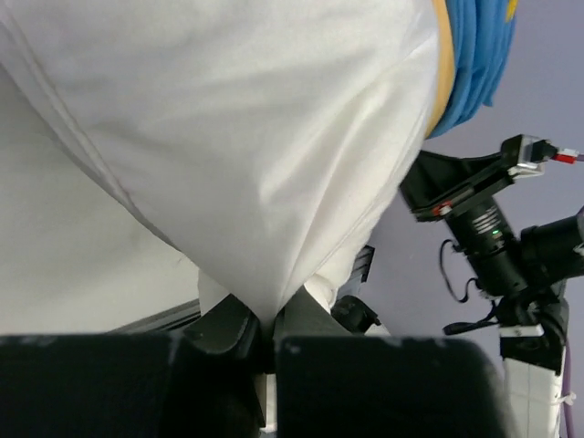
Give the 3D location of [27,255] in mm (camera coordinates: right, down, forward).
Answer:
(-220, 28, 297)

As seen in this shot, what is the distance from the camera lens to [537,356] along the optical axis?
1.199 feet

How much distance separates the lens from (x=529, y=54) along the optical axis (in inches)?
24.93

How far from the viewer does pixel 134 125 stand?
0.108m

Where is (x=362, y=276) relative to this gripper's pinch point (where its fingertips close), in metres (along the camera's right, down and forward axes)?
(0.187, 0.119, 0.755)

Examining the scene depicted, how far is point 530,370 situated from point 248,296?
0.411 meters

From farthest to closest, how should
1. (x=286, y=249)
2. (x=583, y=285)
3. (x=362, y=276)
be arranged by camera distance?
1. (x=362, y=276)
2. (x=583, y=285)
3. (x=286, y=249)

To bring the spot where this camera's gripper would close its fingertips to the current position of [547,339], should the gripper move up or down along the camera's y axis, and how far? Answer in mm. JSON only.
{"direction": "down", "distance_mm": 101}

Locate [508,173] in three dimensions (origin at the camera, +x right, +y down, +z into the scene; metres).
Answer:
(0.221, -0.050, 0.360)

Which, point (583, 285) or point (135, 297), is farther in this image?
point (583, 285)

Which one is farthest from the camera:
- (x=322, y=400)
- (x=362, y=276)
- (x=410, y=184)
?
(x=362, y=276)

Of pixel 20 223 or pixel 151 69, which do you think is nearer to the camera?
pixel 151 69

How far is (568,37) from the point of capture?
0.598 metres

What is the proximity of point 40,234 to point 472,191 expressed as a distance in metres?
0.403

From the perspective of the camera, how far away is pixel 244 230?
10.4 cm

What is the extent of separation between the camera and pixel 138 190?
0.107 m

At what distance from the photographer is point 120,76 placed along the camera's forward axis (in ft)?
0.358

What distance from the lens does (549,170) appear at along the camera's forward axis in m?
0.646

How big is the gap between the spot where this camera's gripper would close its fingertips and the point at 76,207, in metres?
0.255

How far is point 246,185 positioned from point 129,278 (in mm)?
327

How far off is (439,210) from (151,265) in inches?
12.40

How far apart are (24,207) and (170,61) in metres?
0.254

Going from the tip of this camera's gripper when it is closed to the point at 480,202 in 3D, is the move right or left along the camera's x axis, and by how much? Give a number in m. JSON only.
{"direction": "right", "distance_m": 0.197}

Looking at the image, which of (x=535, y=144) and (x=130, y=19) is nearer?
(x=130, y=19)

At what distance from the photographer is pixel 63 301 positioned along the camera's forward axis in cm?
33.1

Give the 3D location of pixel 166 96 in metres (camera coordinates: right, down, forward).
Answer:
(-0.038, -0.038, 0.108)
